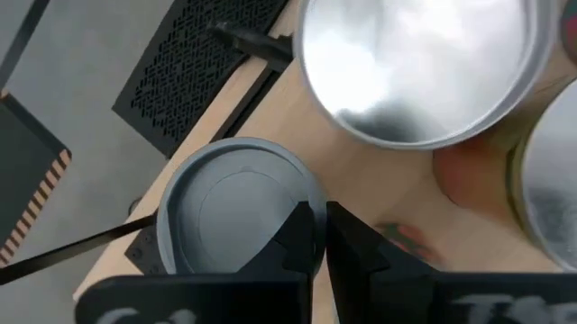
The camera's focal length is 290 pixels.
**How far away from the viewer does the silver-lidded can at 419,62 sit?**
0.080 meters

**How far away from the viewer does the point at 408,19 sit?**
0.080 meters

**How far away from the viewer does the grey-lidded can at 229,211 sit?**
0.118 meters

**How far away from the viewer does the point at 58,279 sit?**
1.377 meters

